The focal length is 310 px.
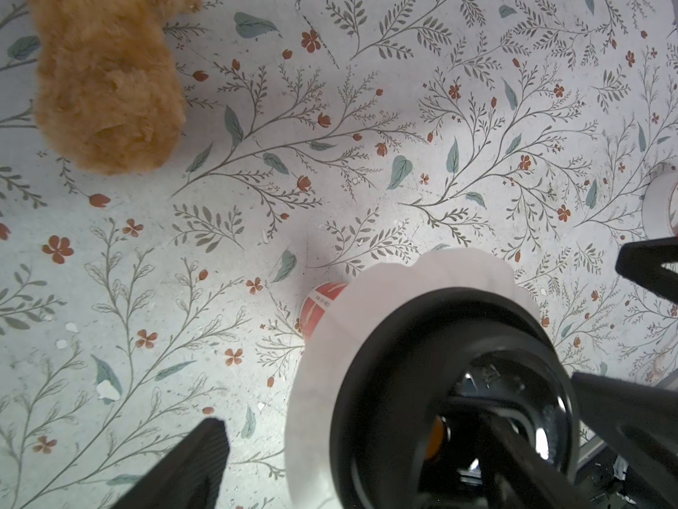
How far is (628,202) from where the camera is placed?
343 mm

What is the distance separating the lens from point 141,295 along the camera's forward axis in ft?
0.765

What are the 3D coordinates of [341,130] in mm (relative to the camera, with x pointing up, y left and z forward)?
(98, -3, 263)

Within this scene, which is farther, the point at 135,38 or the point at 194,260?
the point at 194,260

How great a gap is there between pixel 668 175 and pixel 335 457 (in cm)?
51.1

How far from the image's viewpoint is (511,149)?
0.301m

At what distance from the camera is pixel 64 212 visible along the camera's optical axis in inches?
8.74

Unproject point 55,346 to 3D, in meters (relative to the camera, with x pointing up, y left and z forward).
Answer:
(-0.059, 0.192, 0.223)

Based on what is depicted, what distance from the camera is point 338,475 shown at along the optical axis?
9.1 cm

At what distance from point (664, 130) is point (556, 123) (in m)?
0.175

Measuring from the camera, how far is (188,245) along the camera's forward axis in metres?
0.239

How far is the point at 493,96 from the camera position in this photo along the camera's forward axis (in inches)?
11.62

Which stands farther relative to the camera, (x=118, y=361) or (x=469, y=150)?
(x=469, y=150)

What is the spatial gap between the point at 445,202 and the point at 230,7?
0.227 metres

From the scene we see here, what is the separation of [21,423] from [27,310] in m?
0.072

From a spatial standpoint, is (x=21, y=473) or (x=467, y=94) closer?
(x=21, y=473)

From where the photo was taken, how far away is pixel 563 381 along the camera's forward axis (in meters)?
0.092

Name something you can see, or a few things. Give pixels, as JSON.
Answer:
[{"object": "black plastic lid", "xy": [382, 376]}, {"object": "leak-proof paper", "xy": [320, 367]}]
